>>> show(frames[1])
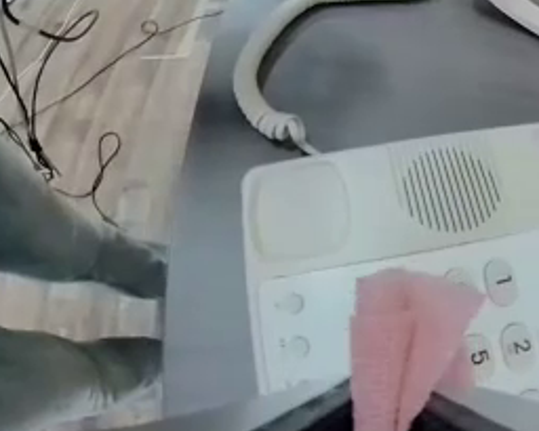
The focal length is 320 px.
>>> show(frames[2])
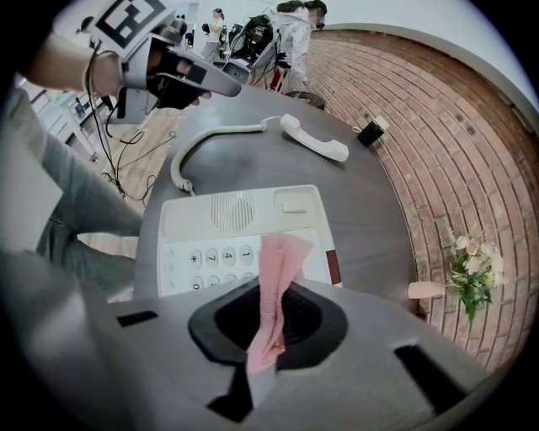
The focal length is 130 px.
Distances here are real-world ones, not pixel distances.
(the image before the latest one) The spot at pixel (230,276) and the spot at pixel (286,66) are 5.9 inches apart.
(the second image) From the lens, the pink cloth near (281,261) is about 3.4 inches away.
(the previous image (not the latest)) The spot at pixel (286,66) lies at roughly 8.6 inches from the camera.
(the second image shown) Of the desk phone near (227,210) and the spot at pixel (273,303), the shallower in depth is the spot at pixel (273,303).
